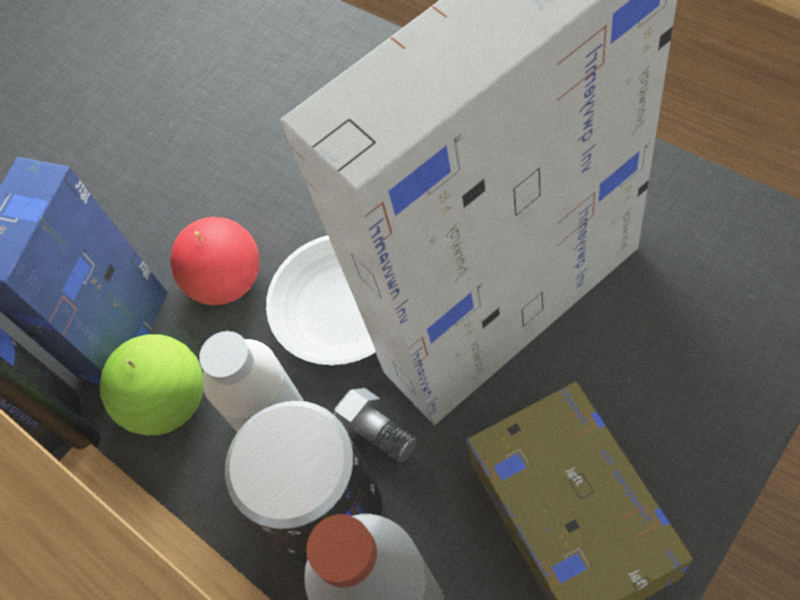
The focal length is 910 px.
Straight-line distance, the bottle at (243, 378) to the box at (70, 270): 136 millimetres.
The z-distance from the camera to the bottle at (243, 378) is 558 millimetres.
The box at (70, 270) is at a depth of 586 millimetres.
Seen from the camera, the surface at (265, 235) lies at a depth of 720 millimetres.
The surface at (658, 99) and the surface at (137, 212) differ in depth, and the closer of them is the surface at (658, 99).
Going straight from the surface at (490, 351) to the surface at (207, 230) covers 222 millimetres.
